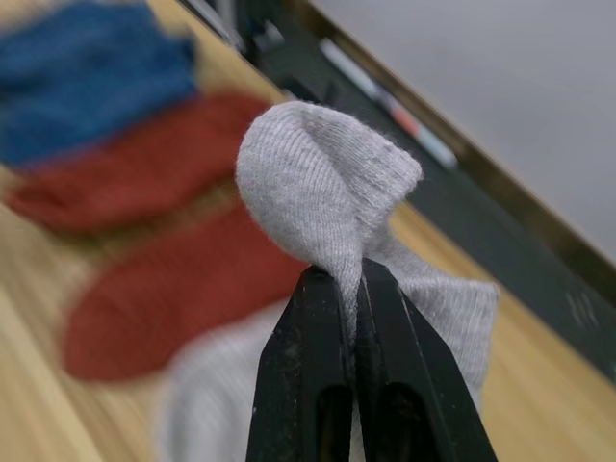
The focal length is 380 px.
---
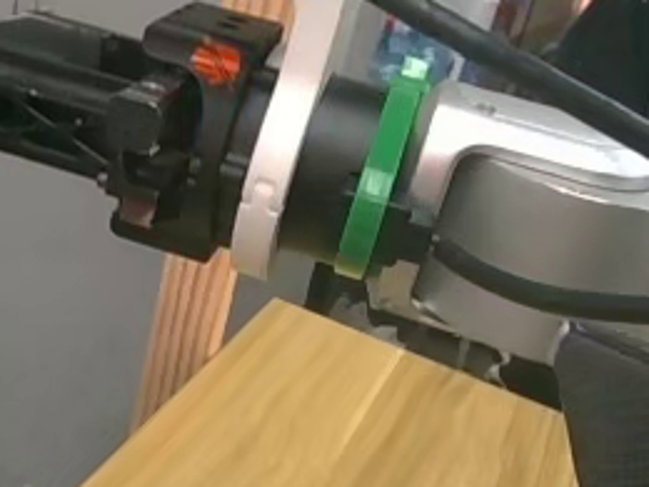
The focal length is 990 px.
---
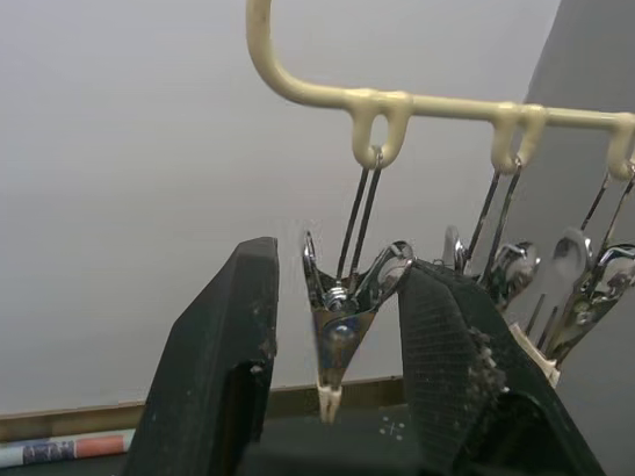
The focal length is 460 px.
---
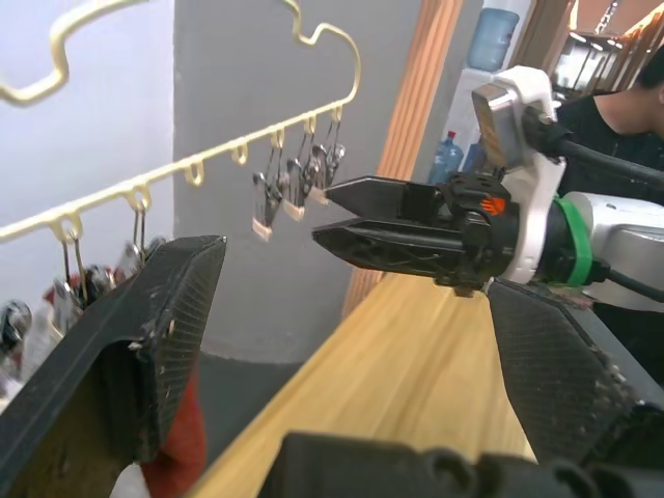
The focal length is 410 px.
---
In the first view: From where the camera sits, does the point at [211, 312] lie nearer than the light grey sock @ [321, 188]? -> No.
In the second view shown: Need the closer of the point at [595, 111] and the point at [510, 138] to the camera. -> The point at [595, 111] is the nearer one.
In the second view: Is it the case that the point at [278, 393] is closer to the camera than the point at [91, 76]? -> No.
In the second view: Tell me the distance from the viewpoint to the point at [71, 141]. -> Depth: 9.3 inches.
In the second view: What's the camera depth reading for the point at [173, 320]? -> About 24.2 inches.
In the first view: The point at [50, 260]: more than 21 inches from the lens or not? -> No.
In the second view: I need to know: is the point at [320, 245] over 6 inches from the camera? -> Yes.
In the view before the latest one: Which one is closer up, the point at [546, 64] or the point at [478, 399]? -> Pretty sure it's the point at [478, 399].
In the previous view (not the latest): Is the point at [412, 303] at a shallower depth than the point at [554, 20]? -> Yes.
